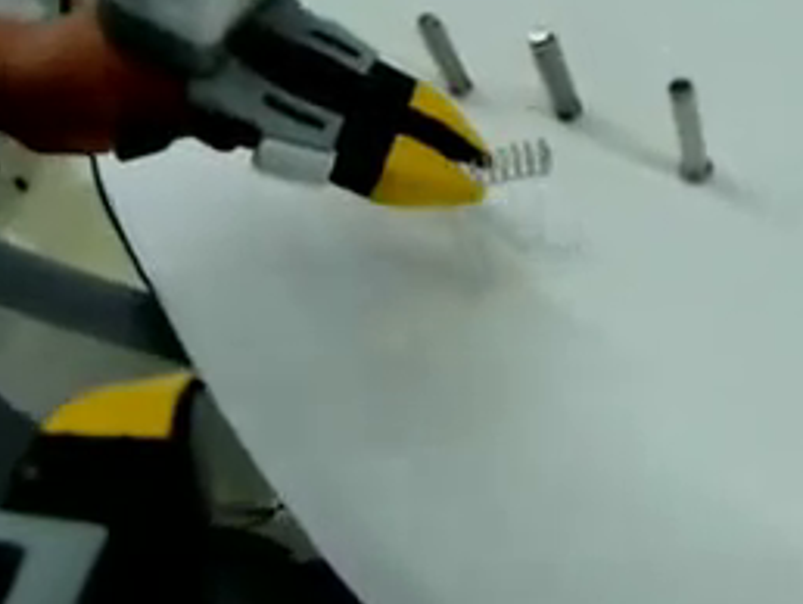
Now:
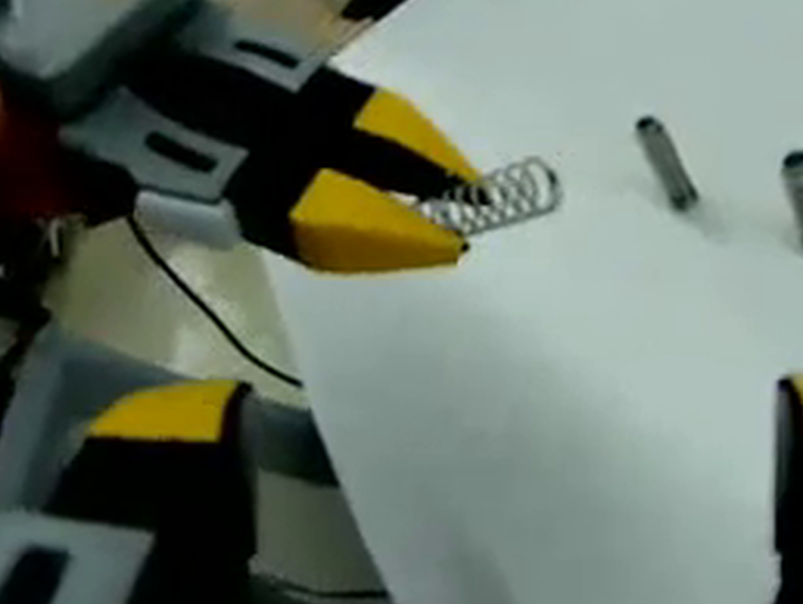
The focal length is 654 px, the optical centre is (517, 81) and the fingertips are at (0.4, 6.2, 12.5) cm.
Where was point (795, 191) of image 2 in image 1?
[543, 67]
